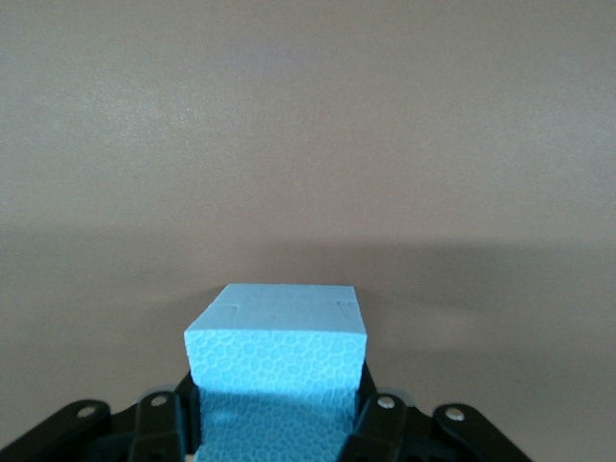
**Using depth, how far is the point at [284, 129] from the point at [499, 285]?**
About 12.6 centimeters

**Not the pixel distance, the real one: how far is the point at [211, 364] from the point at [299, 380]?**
About 2.9 centimeters

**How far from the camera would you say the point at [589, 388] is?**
About 18.4 centimeters

